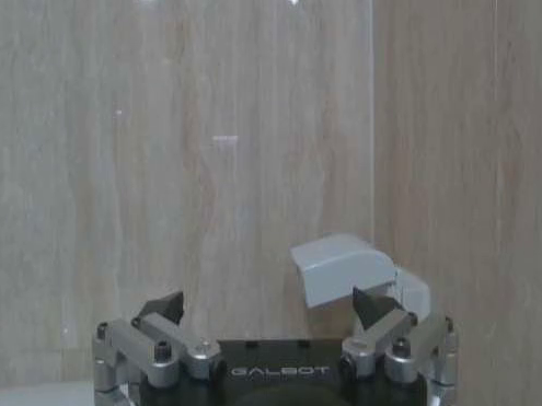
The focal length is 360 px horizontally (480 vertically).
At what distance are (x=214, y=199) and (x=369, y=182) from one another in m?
0.22

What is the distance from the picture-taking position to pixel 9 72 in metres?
0.47

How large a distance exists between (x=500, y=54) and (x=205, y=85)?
0.35m

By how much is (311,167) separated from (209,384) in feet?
1.32

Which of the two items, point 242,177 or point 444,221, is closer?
point 444,221

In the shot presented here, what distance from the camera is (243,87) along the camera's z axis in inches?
19.63

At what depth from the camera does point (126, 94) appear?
493 millimetres

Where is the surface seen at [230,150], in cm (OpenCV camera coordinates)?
(-5.7, -5.6, 49.9)

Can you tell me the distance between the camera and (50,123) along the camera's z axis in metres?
0.48

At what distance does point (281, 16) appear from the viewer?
507 mm

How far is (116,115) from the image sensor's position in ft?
1.62

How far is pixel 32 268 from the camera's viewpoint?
496 millimetres

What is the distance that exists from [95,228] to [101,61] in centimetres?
17.9

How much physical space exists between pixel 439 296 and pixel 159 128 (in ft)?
1.27

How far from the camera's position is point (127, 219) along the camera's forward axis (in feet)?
1.67

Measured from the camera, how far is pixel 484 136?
308 mm

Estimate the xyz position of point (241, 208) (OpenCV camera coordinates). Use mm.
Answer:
(-42, 6, 506)

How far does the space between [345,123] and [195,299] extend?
11.35 inches

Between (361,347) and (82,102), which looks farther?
(82,102)

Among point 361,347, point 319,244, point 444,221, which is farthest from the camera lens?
point 319,244

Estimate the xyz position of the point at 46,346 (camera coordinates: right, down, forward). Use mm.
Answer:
(-327, 157, 503)

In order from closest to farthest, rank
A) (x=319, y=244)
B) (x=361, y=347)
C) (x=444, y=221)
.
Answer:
(x=361, y=347)
(x=444, y=221)
(x=319, y=244)

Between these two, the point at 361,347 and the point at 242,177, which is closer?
the point at 361,347
